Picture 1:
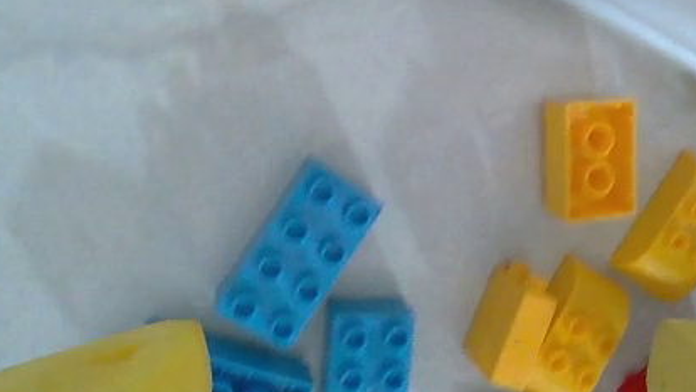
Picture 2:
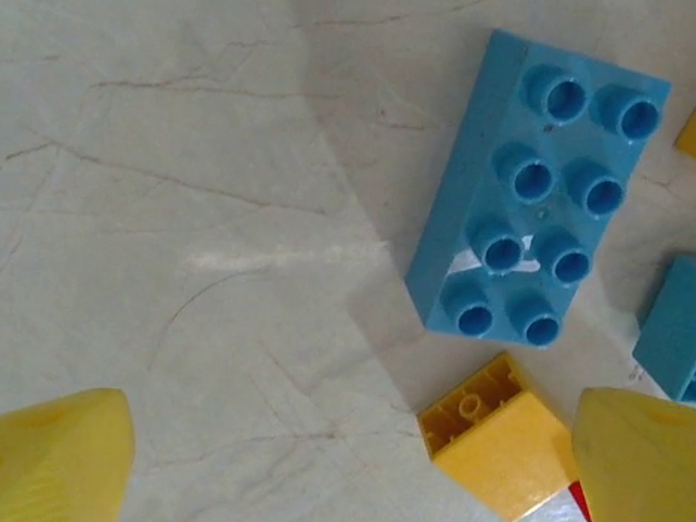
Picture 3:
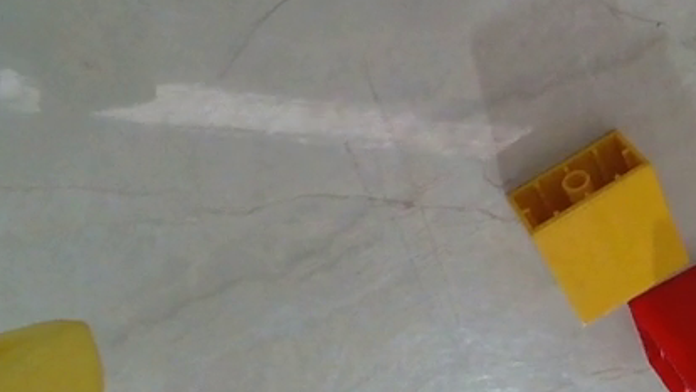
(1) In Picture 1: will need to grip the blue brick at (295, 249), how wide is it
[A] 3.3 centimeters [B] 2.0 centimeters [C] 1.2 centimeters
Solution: A
